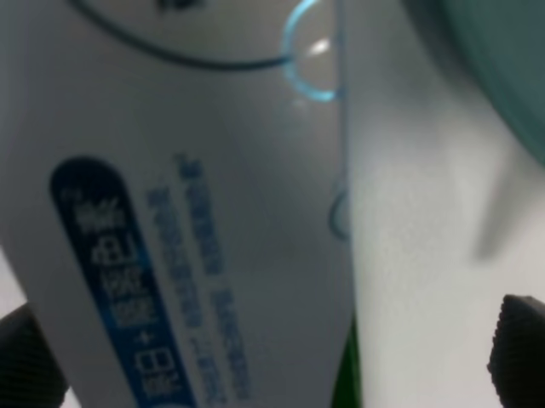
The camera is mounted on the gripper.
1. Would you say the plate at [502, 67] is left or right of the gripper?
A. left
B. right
B. right
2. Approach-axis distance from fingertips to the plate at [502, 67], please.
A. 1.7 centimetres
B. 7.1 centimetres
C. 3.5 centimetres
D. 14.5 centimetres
A. 1.7 centimetres
